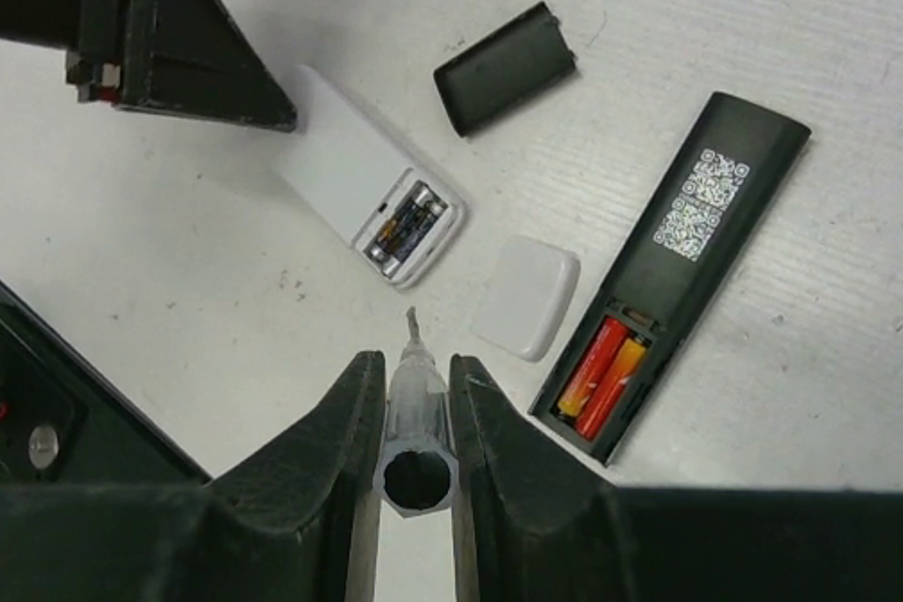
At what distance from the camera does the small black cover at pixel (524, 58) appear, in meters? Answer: 0.324 m.
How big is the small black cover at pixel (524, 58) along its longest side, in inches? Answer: 2.4 in or so.
